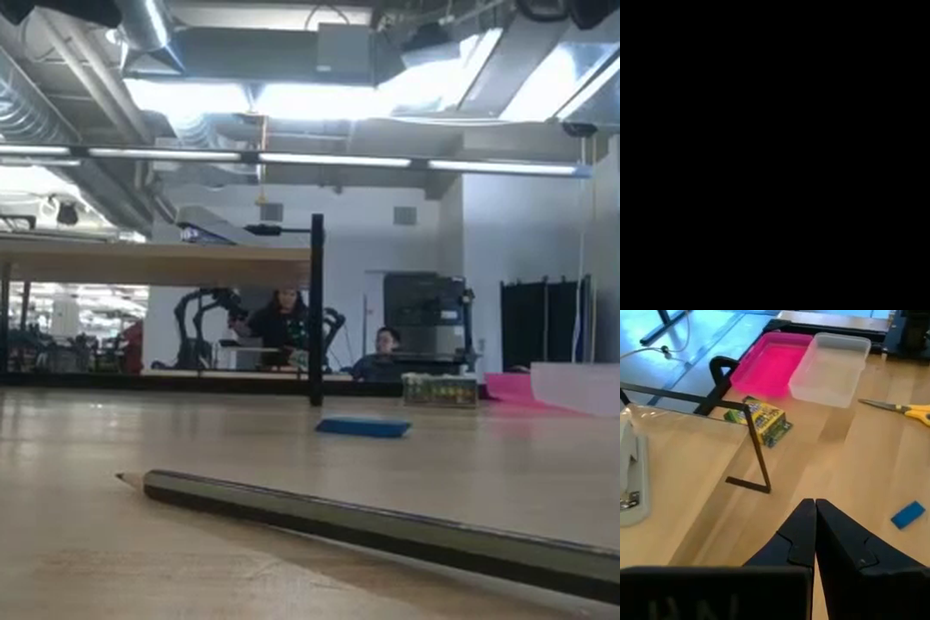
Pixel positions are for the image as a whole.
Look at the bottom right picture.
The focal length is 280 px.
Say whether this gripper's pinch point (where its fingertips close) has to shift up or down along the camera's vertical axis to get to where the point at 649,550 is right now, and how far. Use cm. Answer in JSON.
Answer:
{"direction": "down", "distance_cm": 5.8}

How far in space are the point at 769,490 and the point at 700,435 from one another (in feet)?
0.510

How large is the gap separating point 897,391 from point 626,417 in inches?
19.54

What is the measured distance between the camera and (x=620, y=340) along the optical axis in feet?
9.161

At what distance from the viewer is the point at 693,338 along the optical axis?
8.697ft

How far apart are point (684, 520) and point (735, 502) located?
7.05 inches

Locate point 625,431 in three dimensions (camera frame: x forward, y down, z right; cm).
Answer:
(31.0, -3.6, -16.2)

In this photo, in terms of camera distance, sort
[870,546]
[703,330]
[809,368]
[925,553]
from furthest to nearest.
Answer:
[703,330], [809,368], [925,553], [870,546]

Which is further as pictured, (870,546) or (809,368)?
(809,368)

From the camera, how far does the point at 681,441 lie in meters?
0.341

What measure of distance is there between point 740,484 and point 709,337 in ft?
8.346

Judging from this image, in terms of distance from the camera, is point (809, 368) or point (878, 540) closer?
point (878, 540)

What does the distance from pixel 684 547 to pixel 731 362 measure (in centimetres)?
50.3

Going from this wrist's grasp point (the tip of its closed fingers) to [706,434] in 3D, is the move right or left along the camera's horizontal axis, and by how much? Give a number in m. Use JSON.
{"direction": "left", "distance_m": 0.098}

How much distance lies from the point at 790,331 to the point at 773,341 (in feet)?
0.222

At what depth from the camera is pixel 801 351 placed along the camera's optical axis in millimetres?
696

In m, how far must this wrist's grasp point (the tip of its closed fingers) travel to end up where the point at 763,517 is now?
0.325

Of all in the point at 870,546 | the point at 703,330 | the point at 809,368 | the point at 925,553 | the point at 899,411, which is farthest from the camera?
the point at 703,330

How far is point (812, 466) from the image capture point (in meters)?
0.475

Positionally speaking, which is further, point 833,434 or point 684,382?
point 684,382

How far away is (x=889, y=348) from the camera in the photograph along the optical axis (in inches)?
24.61

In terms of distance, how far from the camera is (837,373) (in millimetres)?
626

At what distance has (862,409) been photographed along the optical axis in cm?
54.5

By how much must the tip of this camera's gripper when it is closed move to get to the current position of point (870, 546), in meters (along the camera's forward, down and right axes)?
(-0.041, 0.000, 0.008)

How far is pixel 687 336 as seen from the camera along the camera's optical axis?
2687 mm

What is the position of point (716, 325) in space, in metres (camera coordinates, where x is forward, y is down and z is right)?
(2.747, -1.356, -0.572)

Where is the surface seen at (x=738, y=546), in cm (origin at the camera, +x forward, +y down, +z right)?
(40.3, 11.7, -5.2)
